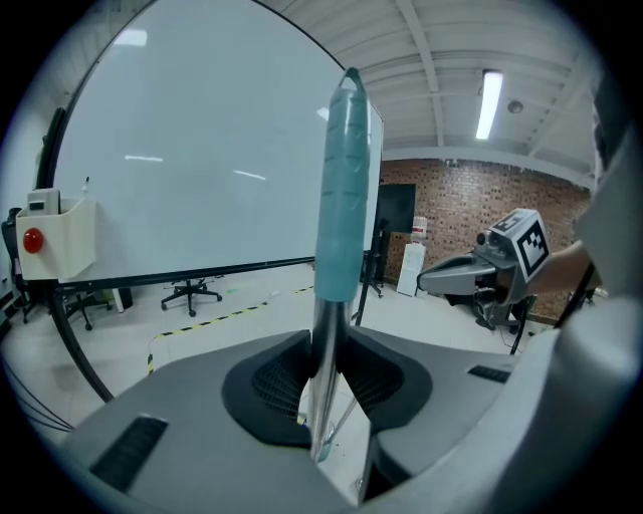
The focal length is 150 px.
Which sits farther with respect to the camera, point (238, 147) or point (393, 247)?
point (393, 247)

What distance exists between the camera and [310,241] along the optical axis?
50.2 centimetres

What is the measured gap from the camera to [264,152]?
0.31 metres

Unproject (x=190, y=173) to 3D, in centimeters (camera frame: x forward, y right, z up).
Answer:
(21.4, -25.0, 15.8)

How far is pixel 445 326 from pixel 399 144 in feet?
10.18

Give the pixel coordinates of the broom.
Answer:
[342, 201]

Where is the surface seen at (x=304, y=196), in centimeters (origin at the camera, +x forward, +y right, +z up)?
(44.0, -5.1, 18.0)

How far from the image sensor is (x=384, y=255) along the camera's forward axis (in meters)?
2.68

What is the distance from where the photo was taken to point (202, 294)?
1413 millimetres

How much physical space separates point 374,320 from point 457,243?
1928 mm

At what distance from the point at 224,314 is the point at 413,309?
2266 mm

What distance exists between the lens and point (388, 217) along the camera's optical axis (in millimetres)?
2042

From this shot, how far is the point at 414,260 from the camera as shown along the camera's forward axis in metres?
2.15

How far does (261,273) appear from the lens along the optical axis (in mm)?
2564

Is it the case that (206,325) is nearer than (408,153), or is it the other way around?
(206,325)

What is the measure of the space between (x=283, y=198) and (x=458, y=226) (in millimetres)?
2808

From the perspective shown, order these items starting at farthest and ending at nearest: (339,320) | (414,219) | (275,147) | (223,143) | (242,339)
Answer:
(414,219) > (242,339) > (275,147) > (223,143) > (339,320)

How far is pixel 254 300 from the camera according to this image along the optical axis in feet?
5.46
